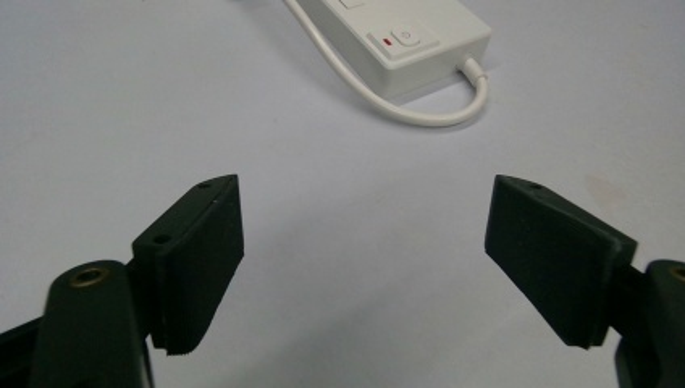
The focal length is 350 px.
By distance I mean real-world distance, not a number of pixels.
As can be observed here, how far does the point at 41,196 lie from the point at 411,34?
0.225m

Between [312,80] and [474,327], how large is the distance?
17.4 centimetres

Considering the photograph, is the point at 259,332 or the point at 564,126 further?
the point at 564,126

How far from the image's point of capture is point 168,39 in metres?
0.246

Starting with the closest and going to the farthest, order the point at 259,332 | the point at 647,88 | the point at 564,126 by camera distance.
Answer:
the point at 259,332 → the point at 564,126 → the point at 647,88

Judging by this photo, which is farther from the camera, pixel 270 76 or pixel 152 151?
pixel 270 76

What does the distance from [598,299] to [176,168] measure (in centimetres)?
18.9

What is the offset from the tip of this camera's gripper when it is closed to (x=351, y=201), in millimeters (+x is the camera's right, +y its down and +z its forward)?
(-5, -4, 71)

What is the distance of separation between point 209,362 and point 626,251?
14.5cm

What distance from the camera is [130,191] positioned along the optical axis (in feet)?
0.595

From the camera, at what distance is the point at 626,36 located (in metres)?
0.276

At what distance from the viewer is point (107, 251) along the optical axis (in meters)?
0.164

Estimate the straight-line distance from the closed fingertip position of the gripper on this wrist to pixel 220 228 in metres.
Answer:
0.048

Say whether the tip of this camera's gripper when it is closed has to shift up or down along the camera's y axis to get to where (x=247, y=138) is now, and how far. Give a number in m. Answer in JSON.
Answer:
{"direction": "up", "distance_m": 0.040}

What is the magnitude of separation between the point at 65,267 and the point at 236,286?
79 millimetres

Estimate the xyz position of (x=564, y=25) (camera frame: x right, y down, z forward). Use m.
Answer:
(0.179, -0.137, 0.280)

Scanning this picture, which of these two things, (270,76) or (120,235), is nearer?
(120,235)

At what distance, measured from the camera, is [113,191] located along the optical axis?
0.181 metres

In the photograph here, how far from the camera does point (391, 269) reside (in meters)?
0.167

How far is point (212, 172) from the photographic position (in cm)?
19.1

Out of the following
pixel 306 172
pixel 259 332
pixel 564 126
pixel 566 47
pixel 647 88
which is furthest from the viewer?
pixel 566 47

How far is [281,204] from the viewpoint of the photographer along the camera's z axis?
0.182m

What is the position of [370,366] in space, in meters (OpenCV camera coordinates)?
(0.012, 0.071, 0.144)

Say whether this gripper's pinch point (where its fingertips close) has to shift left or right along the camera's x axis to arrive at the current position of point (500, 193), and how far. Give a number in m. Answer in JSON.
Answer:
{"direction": "right", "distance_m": 0.034}

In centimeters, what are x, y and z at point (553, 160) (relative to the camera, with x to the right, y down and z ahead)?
(12.4, -2.0, 20.5)

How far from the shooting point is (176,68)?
0.756 ft
